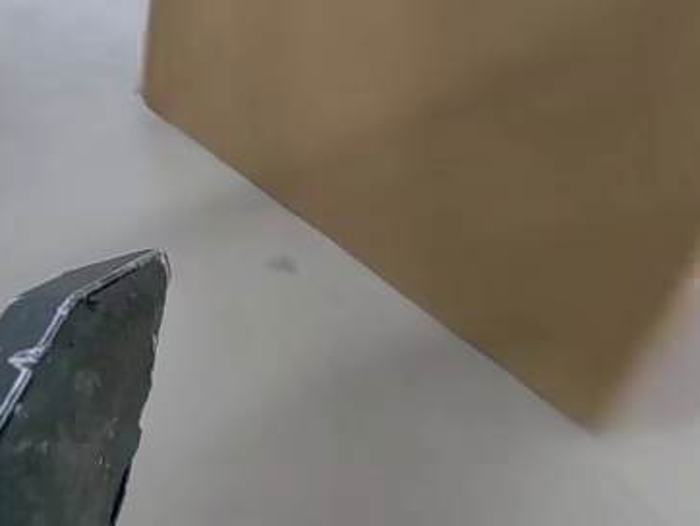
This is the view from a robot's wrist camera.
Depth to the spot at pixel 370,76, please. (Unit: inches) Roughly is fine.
8 inches, roughly.
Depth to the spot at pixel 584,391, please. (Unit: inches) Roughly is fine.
8 inches, roughly.
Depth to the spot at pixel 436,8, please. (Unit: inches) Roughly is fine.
7 inches, roughly.
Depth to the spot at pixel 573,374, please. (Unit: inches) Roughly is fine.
8 inches, roughly.
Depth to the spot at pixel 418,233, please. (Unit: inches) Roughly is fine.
9 inches, roughly.
